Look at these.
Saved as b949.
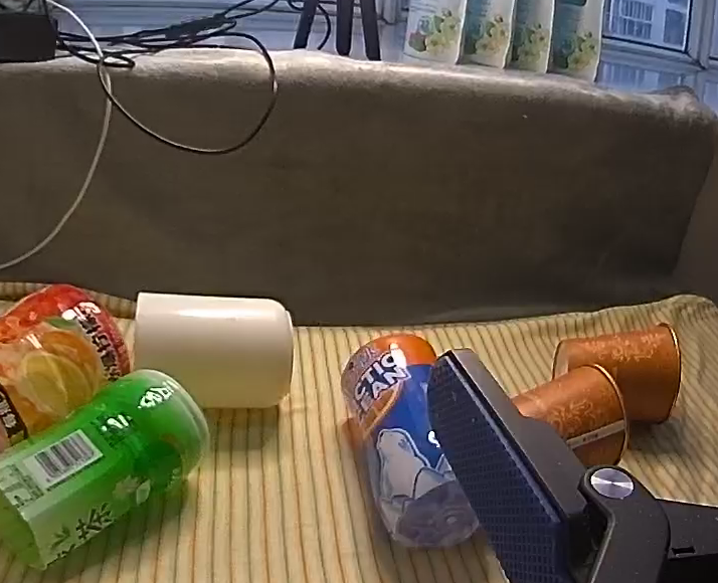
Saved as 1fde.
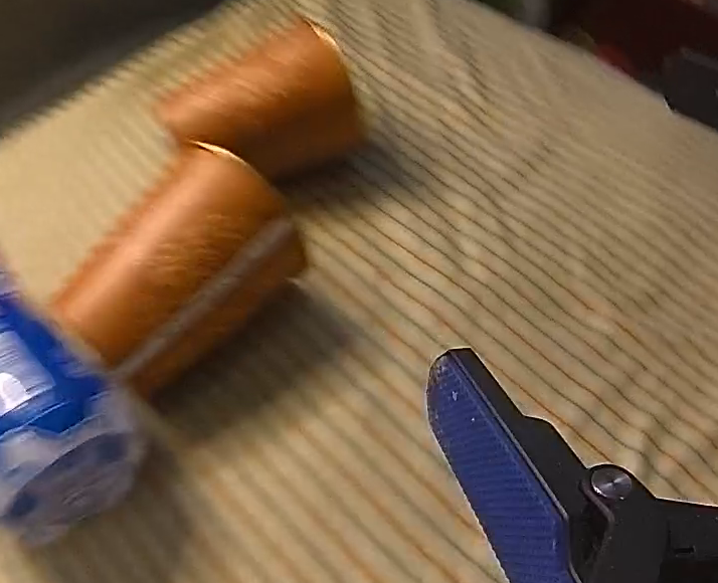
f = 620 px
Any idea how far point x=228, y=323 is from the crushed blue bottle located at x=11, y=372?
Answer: About 8.1 cm.
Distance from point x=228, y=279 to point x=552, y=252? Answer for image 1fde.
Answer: I'd say 15.8 cm.
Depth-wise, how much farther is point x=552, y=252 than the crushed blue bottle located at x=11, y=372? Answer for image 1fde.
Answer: About 11.8 cm.
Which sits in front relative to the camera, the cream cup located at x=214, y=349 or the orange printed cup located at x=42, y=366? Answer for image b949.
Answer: The closer one is the orange printed cup.
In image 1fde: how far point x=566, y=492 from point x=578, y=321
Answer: It comes to 19.7 cm.
